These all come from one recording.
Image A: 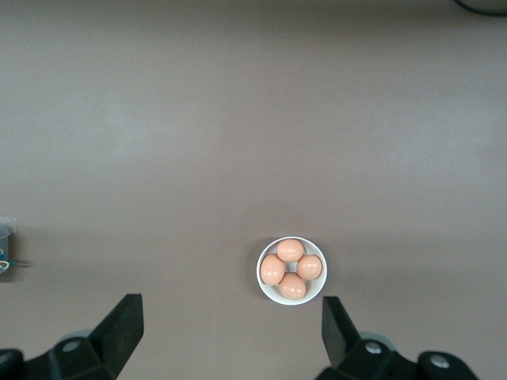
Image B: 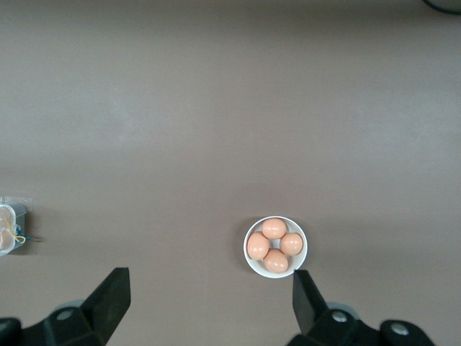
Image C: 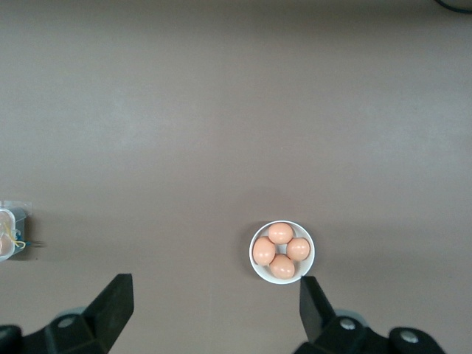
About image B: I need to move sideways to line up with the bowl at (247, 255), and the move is 4.3 cm right.
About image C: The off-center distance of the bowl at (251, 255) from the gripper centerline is 4.0 cm right.
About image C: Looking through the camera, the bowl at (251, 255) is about 52.6 cm away.
